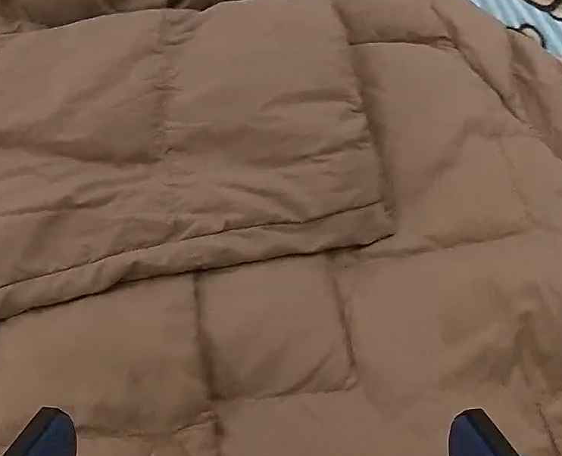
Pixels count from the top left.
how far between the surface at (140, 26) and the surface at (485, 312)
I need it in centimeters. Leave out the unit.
21.3

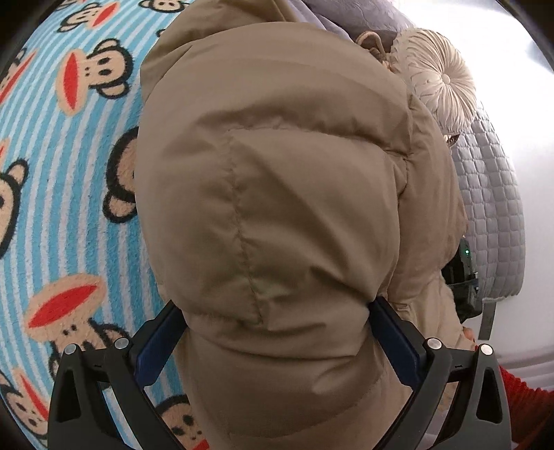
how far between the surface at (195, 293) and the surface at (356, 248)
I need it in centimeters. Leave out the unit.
6.2

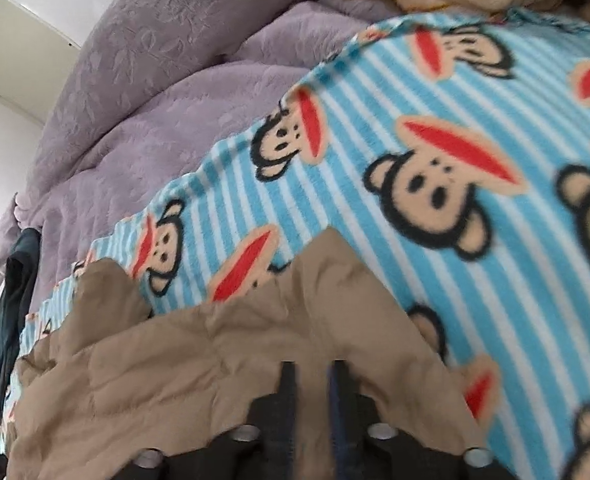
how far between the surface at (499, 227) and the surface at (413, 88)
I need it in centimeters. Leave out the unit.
10.3

